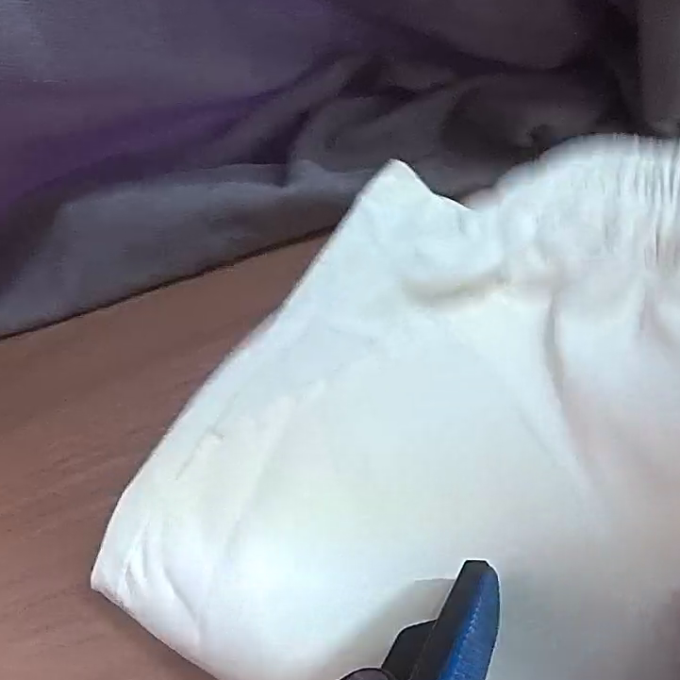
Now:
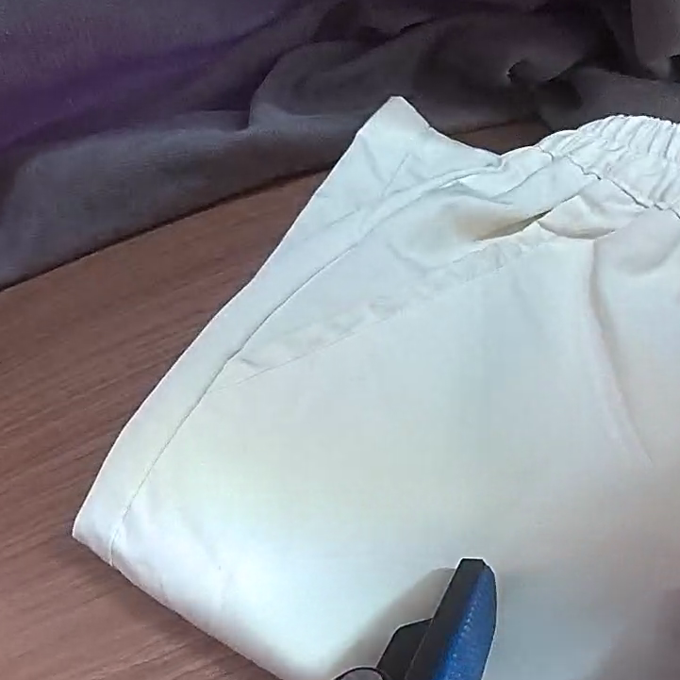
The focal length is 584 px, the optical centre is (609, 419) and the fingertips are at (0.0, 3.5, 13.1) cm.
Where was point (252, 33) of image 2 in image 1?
[286, 87]
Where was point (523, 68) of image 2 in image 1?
[544, 130]
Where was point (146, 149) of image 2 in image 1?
[190, 198]
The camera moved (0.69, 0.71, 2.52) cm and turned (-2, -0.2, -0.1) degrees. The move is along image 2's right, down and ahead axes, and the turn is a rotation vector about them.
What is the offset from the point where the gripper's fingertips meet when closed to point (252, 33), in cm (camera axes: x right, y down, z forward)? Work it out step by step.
In image 1: (286, 87)
Lens distortion: too large to triangulate
Estimated depth ≈ 17.3 cm
Right of the camera ≈ -15.3 cm
Down from the camera ≈ -16.6 cm
Offset = (right, down, depth) - fingertips = (-15.3, -16.6, 17.3) - (0.0, 3.5, 13.1) = (-15.3, -20.1, 4.2) cm
Would the fingertips close on that exact spot? no
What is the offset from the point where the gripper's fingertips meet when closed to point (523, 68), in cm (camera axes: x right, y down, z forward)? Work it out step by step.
In image 1: (544, 130)
Lens distortion: too large to triangulate
Estimated depth ≈ 21.5 cm
Right of the camera ≈ -3.6 cm
Down from the camera ≈ -15.0 cm
Offset = (right, down, depth) - fingertips = (-3.6, -15.0, 21.5) - (0.0, 3.5, 13.1) = (-3.6, -18.5, 8.4) cm
Would the fingertips close on that exact spot? no
